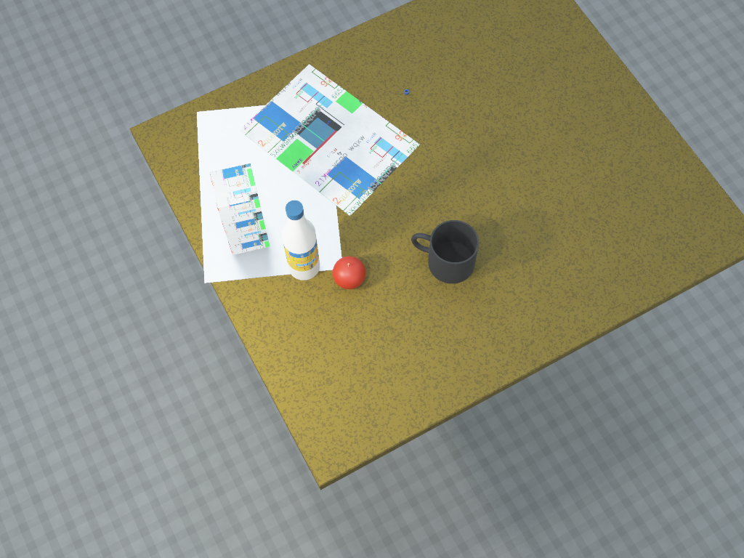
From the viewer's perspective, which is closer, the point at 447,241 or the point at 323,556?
the point at 447,241

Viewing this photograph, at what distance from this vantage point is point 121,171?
2.826m

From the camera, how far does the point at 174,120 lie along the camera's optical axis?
6.716 feet

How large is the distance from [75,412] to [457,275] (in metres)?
1.180

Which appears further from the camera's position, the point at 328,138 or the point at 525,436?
the point at 525,436

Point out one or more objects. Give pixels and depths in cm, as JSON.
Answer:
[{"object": "mug", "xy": [450, 249], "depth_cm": 191.8}, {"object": "bottle", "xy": [300, 243], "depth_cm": 176.5}]

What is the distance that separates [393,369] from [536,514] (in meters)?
0.806

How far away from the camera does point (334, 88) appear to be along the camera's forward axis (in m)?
2.073

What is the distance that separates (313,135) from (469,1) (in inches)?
18.28

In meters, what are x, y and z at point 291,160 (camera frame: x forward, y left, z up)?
(2.005, 0.158, 0.234)

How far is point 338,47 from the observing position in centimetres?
211.5

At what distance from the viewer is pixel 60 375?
2.585m

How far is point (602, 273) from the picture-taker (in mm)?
1899

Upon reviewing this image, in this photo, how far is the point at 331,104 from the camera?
2057mm

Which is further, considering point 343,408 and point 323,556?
point 323,556

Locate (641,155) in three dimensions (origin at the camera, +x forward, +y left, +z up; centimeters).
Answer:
(200.1, -53.2, 24.3)

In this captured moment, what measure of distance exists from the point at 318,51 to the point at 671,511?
1.357 metres

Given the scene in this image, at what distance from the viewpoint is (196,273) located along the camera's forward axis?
2697mm
